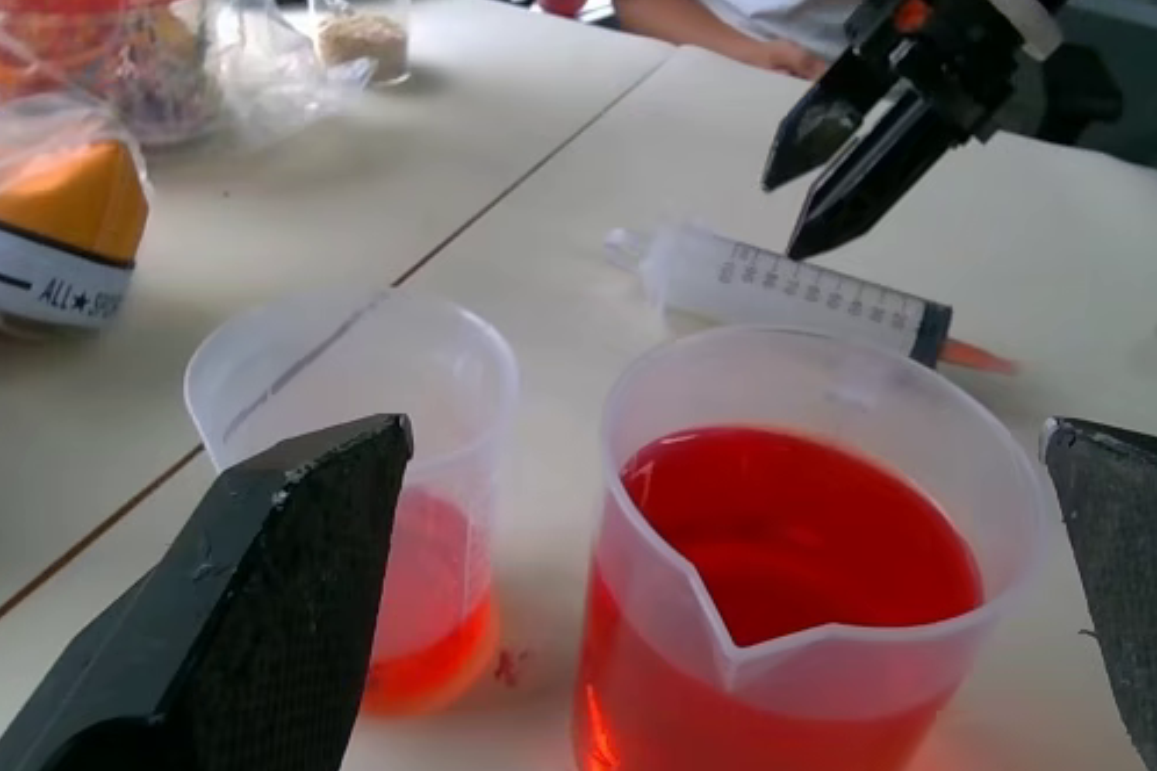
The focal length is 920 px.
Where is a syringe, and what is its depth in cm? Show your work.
Pixel: (714, 277)
Edges: (608, 251), (950, 328)
Size in pixels = √((950 − 608)² + (328 − 251)²) = 351 px
True size ≈ 16.3 cm
Depth = focal length × true size ÷ size in pixels = 920 × 16.3 ÷ 351 = 42.7 cm
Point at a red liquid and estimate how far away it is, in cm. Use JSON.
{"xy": [807, 572], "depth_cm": 23.9}
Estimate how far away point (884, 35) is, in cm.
34.4
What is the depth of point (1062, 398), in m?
0.404
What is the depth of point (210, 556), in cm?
6.7
